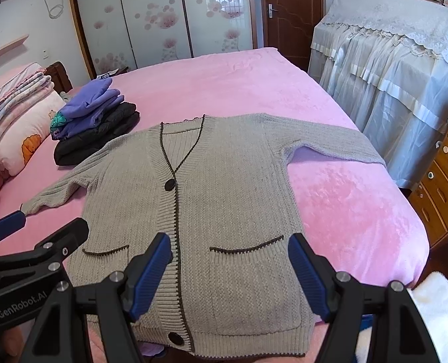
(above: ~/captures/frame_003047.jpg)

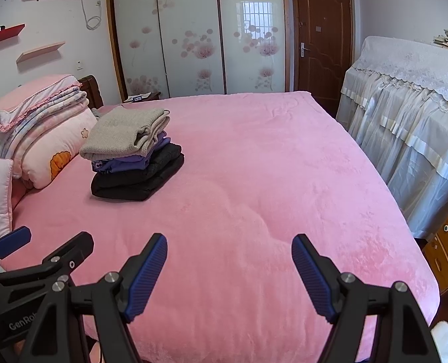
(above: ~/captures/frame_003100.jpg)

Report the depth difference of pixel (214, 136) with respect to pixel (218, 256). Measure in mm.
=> 498 mm
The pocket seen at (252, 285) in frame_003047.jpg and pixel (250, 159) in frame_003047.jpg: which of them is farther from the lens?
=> Pixel (250, 159) in frame_003047.jpg
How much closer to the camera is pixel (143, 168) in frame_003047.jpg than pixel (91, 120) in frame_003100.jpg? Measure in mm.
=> 559 mm
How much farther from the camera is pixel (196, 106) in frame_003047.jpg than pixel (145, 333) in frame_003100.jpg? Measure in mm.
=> 415 mm
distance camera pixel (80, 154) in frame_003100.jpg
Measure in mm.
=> 552 mm
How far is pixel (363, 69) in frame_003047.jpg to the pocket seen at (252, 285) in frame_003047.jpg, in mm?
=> 1320 mm
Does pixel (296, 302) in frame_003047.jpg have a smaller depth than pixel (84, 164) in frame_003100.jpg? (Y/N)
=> Y
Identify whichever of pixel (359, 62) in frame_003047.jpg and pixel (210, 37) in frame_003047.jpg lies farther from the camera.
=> Pixel (210, 37) in frame_003047.jpg
